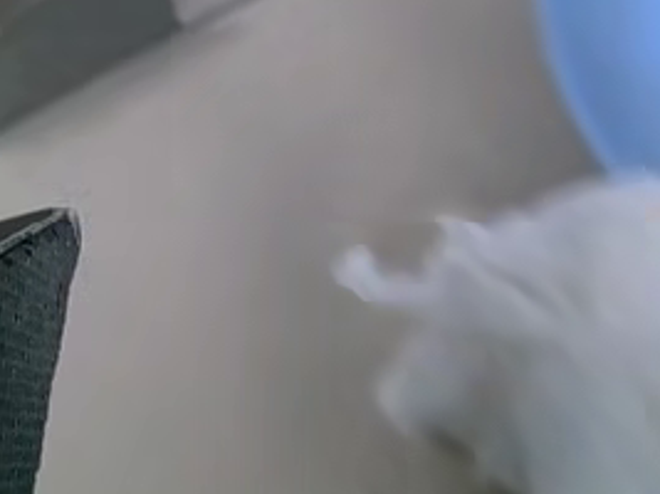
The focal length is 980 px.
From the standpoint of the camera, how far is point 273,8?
0.22 meters

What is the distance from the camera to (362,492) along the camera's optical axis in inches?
6.13

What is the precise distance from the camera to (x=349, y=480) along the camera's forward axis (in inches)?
6.17

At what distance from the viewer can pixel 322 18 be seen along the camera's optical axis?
215 mm

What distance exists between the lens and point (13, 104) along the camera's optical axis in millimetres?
214

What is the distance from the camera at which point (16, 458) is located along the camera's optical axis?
8.4 cm

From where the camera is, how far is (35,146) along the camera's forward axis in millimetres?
210

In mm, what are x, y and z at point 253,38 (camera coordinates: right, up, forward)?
(-17, 47, 217)

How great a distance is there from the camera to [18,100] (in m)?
0.21

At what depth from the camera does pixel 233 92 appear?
0.21m
